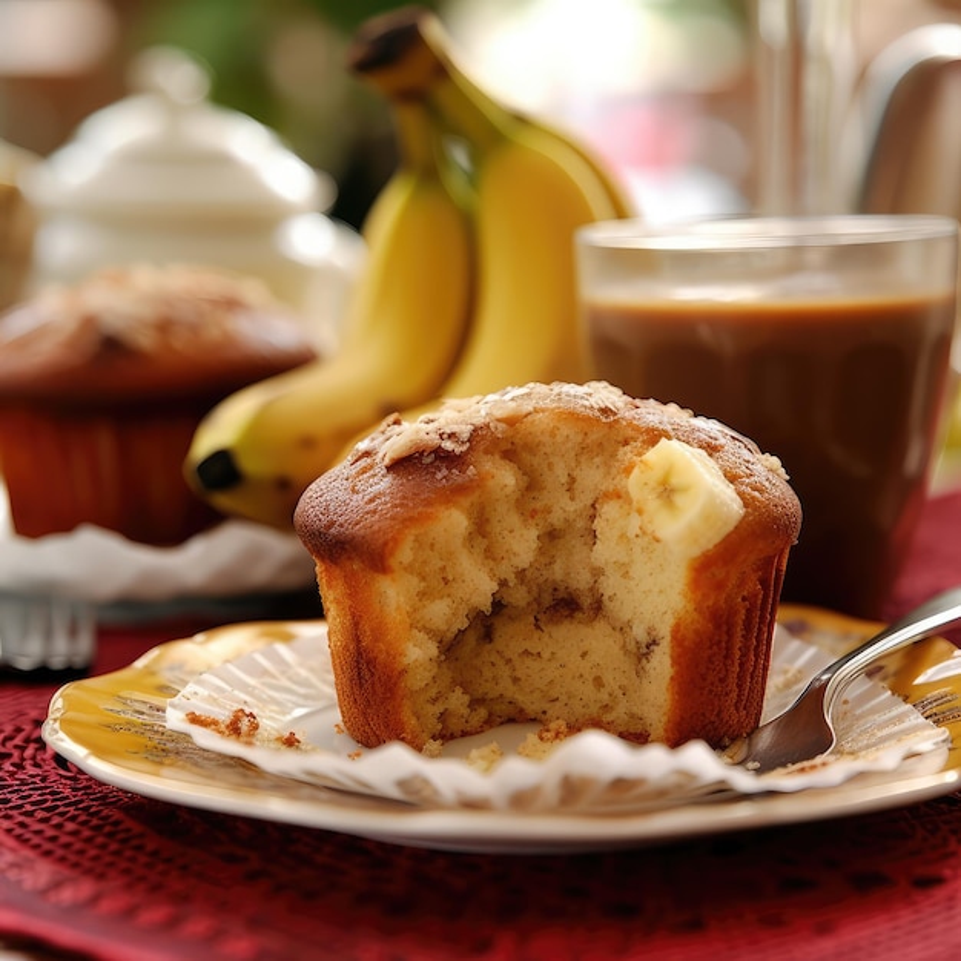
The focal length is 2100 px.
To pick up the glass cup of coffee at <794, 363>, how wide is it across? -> 8.3 cm
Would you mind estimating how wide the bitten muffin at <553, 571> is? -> 8.2 cm
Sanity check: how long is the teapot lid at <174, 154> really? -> 8.9 cm
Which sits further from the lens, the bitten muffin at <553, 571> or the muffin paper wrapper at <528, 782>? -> the bitten muffin
